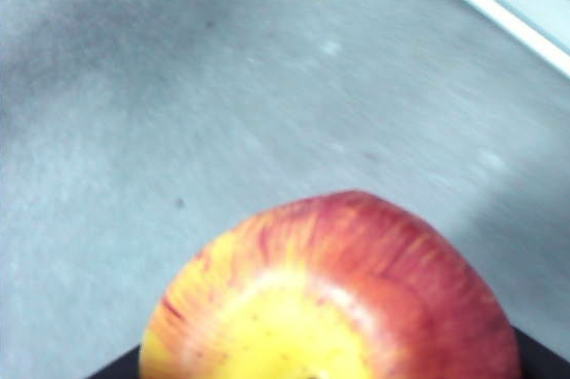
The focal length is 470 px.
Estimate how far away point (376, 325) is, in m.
0.073
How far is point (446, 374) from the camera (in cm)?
7.1
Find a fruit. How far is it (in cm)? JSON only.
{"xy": [335, 334], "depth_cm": 7.4}
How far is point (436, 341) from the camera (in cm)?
7.3
